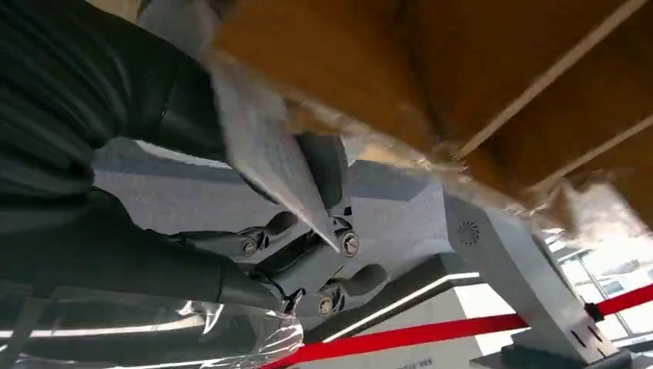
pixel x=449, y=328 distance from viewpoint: 89 cm
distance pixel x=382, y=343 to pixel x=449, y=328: 23 cm
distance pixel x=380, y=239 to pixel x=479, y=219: 131 cm
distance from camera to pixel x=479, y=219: 119 cm
